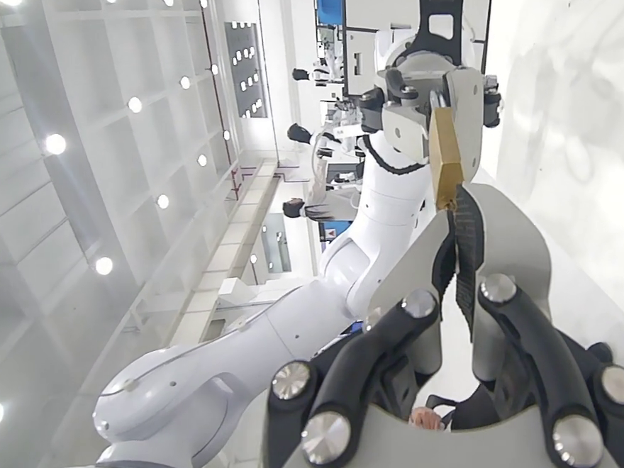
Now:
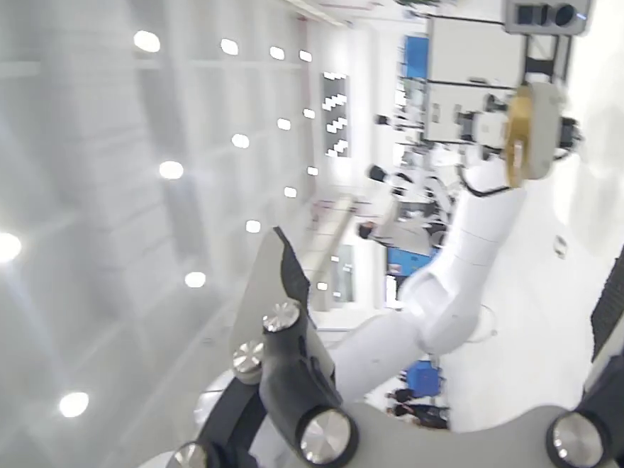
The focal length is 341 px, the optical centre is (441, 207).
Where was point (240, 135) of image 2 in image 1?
[135, 97]
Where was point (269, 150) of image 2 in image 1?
[172, 114]
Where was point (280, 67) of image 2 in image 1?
[174, 15]
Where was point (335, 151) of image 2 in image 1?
[250, 111]
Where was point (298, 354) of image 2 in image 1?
on the gripper
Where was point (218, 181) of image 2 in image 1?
[115, 152]
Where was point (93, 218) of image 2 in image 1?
out of view
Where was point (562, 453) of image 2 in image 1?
on the gripper
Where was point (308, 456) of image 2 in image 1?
on the gripper
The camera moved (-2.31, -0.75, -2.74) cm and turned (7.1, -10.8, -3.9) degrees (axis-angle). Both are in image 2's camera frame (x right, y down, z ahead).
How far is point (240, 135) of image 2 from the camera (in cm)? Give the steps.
Same point in image 1: (135, 97)
Lens distortion: too large to triangulate
Estimated depth ≈ 436.8 cm
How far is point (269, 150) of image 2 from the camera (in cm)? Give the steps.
Same point in image 1: (172, 114)
Lens distortion: too large to triangulate
Estimated depth ≈ 497.7 cm
